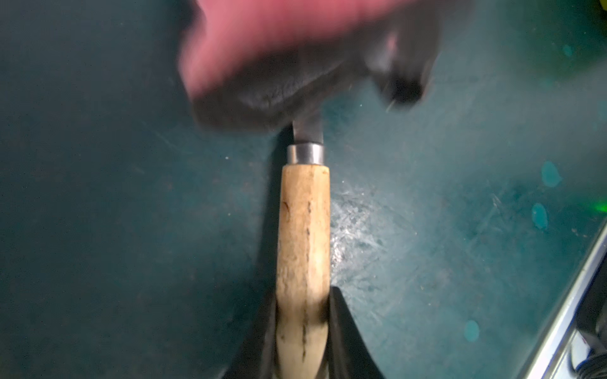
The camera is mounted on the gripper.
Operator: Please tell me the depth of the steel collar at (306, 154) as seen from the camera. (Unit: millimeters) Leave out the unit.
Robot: 83
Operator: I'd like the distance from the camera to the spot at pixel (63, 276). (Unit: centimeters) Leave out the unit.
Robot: 7.7
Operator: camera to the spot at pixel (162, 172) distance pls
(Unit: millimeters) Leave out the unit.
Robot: 86
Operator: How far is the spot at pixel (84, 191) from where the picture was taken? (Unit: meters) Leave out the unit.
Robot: 0.079
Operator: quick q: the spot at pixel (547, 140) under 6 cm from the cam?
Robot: No
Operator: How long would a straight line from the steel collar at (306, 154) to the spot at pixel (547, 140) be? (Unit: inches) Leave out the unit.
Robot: 6.8
